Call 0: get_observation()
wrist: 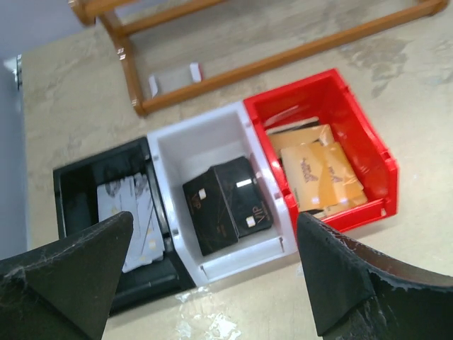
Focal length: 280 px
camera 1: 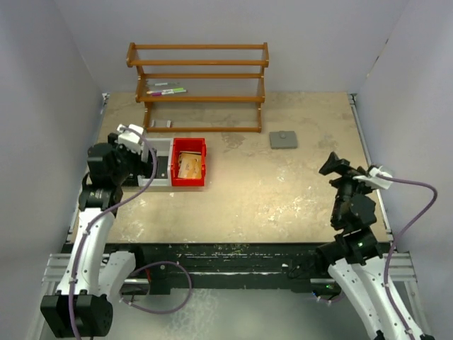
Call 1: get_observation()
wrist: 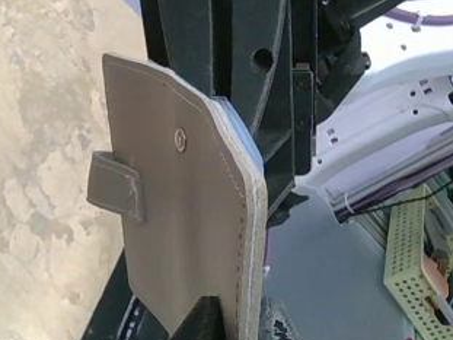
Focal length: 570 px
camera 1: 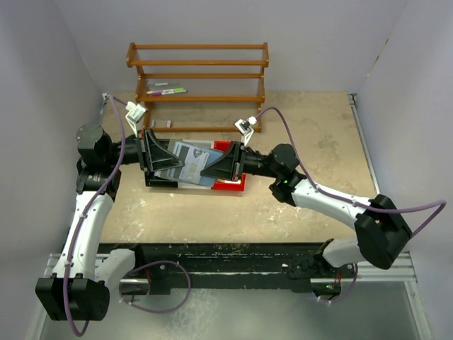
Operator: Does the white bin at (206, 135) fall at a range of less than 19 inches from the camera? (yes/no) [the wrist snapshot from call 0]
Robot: Yes
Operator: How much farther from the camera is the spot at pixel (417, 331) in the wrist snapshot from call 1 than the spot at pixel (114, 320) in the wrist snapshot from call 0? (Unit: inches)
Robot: 27.1 inches
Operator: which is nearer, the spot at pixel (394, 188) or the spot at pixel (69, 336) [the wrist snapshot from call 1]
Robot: The spot at pixel (69, 336)
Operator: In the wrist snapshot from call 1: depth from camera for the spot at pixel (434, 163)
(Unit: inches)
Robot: 35.9 inches
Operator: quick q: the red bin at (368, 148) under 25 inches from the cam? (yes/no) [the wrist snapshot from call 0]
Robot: Yes
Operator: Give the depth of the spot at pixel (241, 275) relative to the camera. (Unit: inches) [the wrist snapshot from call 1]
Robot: 4.5 inches
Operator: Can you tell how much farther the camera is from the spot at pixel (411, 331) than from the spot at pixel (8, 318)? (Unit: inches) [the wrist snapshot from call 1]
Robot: 20.9 inches
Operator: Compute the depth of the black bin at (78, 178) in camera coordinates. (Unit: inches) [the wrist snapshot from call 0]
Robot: 13.6 inches
